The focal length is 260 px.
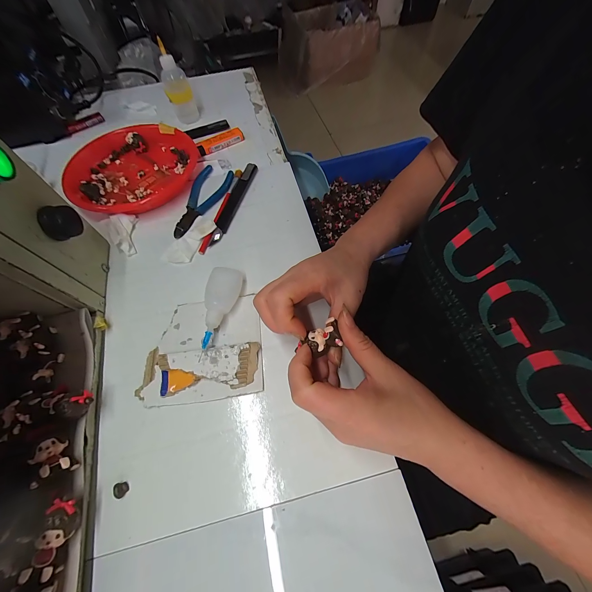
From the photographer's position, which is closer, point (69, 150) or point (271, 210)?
point (271, 210)

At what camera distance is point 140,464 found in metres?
0.230

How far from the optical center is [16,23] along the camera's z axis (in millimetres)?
352

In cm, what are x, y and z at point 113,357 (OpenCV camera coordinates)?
(-18.9, 6.3, 27.3)

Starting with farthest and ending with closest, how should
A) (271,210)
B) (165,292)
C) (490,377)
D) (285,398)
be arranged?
(271,210) → (165,292) → (285,398) → (490,377)

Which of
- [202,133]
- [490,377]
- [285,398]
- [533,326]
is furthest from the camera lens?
[202,133]

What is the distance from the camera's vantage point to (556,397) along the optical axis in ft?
0.504

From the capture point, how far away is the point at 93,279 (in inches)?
11.41

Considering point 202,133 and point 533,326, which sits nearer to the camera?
point 533,326

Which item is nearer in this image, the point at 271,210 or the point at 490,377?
the point at 490,377

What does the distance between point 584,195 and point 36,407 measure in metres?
0.406

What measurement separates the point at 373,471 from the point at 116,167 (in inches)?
19.92

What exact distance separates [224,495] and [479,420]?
0.226 meters

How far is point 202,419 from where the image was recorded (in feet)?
0.804

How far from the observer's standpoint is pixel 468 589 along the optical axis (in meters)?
0.614

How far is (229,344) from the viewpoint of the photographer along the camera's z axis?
27.1 centimetres

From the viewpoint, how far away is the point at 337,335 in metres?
0.210

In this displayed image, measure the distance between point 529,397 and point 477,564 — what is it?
87.1 cm

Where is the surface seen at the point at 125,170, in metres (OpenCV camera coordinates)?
(-0.250, -0.185, 0.388)

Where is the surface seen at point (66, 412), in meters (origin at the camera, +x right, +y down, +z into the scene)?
(-0.189, 0.096, 0.217)

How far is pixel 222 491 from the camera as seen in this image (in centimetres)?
22.0

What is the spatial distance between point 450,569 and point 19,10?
4.531 feet

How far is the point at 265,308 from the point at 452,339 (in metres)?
0.167
